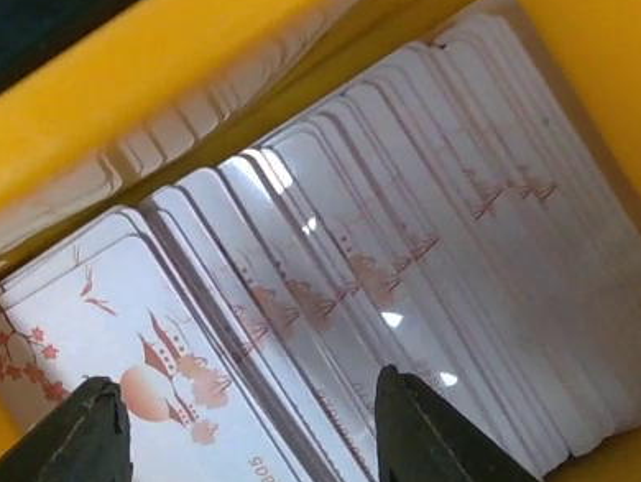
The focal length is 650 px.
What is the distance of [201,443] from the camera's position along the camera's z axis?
0.428ft

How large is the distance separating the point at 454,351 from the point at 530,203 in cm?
3.2

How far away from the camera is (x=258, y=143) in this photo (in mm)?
123

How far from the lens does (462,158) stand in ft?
0.41

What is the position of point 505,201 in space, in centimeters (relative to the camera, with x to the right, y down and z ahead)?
(3.5, -0.8, 12.6)

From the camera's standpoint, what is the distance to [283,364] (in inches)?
5.04

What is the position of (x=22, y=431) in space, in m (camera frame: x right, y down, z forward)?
(-0.064, 0.041, 0.135)

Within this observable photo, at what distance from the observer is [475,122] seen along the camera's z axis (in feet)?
0.41

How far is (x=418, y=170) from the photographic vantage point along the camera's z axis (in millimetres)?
123

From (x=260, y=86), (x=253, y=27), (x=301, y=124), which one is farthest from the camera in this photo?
(x=301, y=124)

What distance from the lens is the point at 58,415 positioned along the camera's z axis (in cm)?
7.7

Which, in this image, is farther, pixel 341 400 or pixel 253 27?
pixel 341 400

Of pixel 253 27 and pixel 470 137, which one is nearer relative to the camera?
pixel 253 27

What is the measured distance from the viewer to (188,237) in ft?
0.40

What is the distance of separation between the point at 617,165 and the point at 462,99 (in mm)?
38

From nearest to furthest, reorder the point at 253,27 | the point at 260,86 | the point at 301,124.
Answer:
the point at 253,27
the point at 260,86
the point at 301,124

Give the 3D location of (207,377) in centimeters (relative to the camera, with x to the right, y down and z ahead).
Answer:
(-2.2, 2.7, 12.8)

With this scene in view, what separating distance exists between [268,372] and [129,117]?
76mm

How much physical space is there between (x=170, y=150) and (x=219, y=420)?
0.06 metres

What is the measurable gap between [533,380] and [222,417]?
61mm

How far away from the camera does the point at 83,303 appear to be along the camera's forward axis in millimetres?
126

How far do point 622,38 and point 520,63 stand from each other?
0.02 meters
